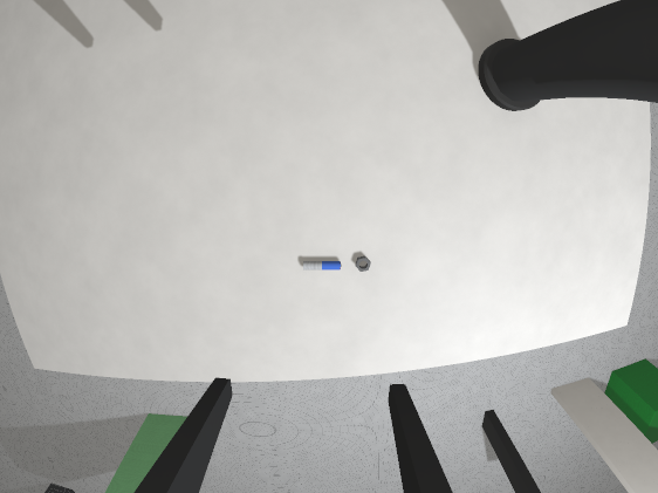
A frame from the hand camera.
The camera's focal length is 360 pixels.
Q1. What depth would a depth sensor at the camera report for the battery at (x=322, y=265)?
A1. Roughly 16.5 in.

Q2. Taking the surface at (x=75, y=250) as the reference, how far behind it is the surface at (x=604, y=397) in depth?
A2. Roughly 39.2 in.

Q3. The surface at (x=377, y=420) or the nut at (x=363, y=259): which one is farther away from the camera?
A3. The surface at (x=377, y=420).

Q4. I want to know how far the surface at (x=358, y=220) is from the camera.
A4. Roughly 16.3 in.

Q5. Which is closest to the camera between the surface at (x=60, y=298) and the surface at (x=545, y=95)?
A5. The surface at (x=545, y=95).

Q6. At what distance from the camera does the surface at (x=336, y=219) appear?
A6. Roughly 16.3 in.

Q7. If I drew a straight line from the surface at (x=604, y=397) to the battery at (x=322, y=265), how long would it be?
A7. Roughly 77.4 in.

Q8. how far is it the nut at (x=363, y=259) to the surface at (x=75, y=250)
A8. Roughly 15.7 in.

